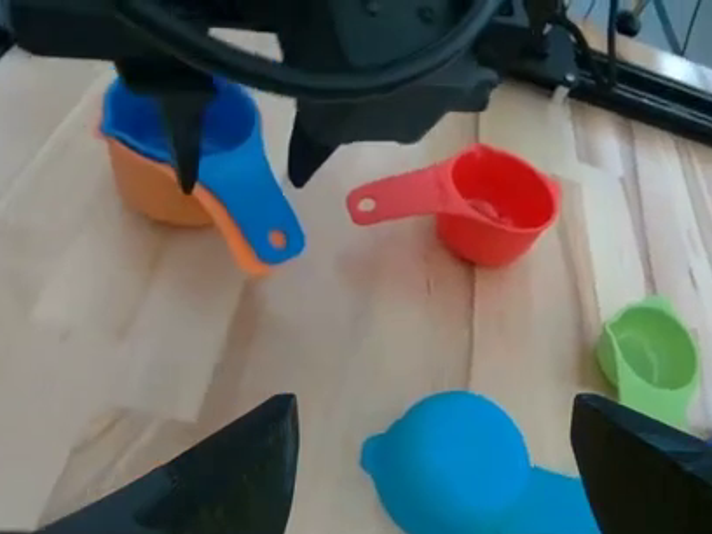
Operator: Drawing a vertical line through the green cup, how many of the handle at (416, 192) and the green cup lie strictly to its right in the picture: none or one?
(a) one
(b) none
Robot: b
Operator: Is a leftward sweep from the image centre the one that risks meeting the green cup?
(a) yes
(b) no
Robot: b
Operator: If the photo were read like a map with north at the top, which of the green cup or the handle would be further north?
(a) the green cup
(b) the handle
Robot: b
